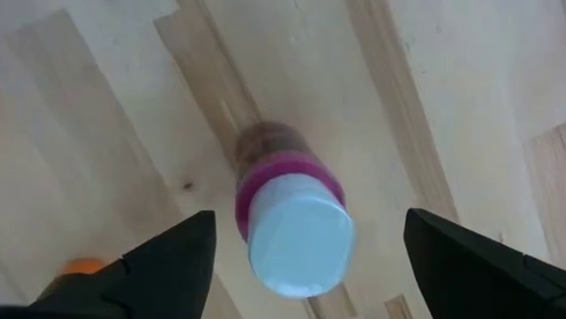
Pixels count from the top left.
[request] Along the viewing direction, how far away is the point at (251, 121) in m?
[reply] 0.180
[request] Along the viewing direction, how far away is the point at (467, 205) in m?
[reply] 0.202
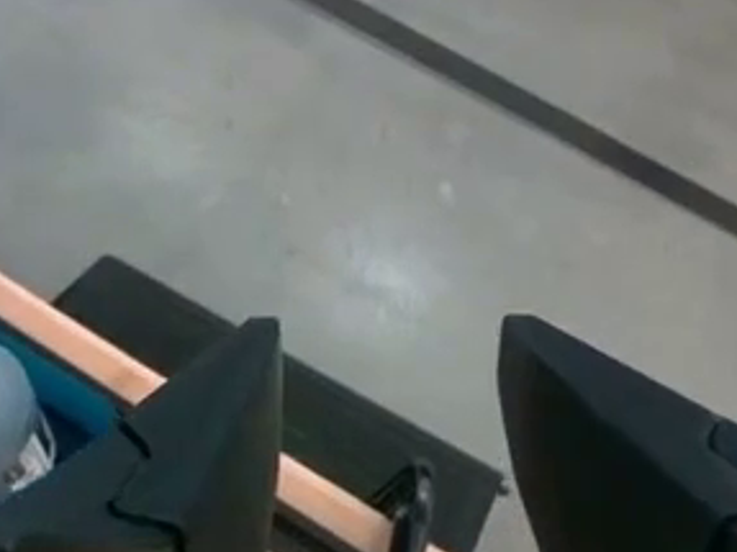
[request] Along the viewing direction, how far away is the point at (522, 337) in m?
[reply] 0.099
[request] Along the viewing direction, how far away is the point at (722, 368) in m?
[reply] 1.491
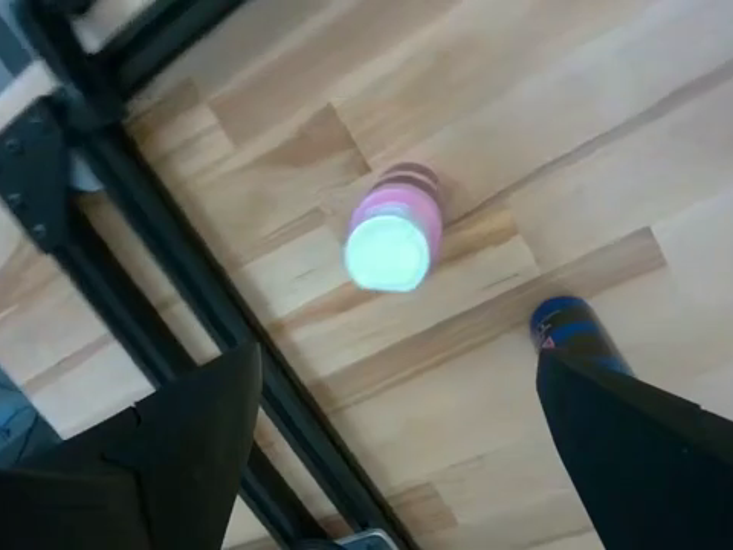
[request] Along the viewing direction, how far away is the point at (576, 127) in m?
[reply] 0.225
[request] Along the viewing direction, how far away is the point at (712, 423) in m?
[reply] 0.070
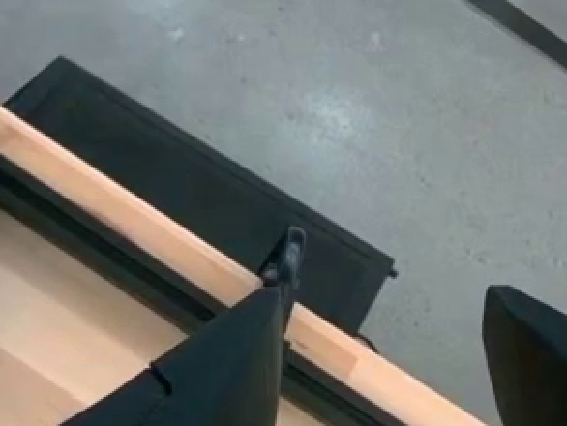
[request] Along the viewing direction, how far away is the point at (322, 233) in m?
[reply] 0.718
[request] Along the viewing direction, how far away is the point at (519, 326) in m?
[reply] 0.087
